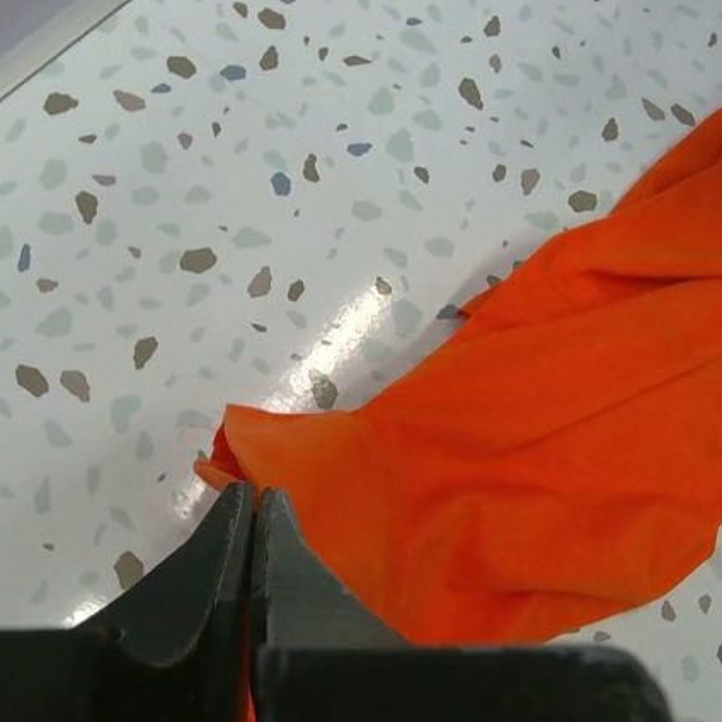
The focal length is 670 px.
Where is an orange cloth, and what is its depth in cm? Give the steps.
Pixel: (527, 489)
Edge pixels: (507, 281), (685, 575)
Span in pixels = √((685 - 507)² + (575 - 281)²) = 344 px
True span ≈ 18.6 cm
Depth = focal length × true span / span in pixels = 670 × 18.6 / 344 = 36.2 cm
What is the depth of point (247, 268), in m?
0.384
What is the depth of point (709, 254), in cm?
39.3
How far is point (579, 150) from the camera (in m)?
0.439
